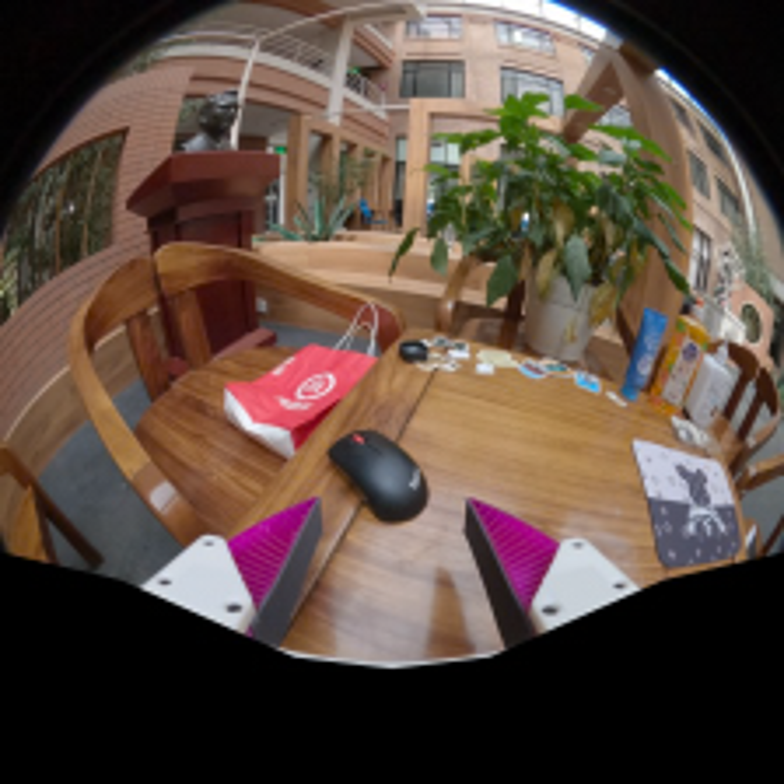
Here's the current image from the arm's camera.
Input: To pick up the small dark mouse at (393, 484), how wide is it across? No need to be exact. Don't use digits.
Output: forty-seven millimetres
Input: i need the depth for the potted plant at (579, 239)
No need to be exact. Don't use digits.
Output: five hundred fifty-eight millimetres
